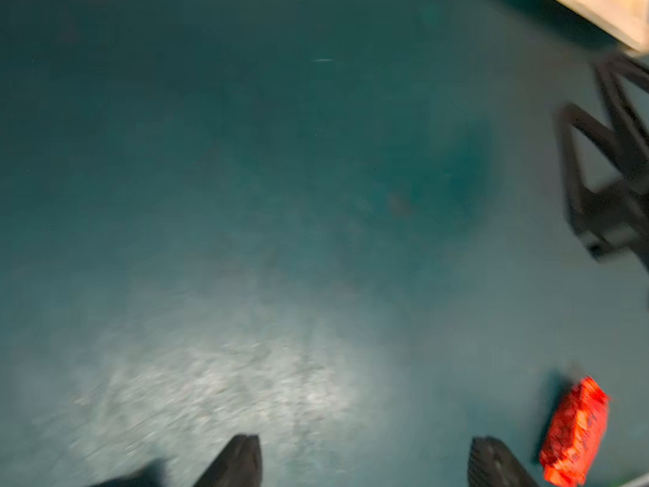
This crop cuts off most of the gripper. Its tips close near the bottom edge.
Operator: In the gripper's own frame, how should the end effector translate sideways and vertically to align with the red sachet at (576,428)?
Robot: Right 190 mm / down 220 mm
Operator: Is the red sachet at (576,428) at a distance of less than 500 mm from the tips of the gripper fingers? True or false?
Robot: True
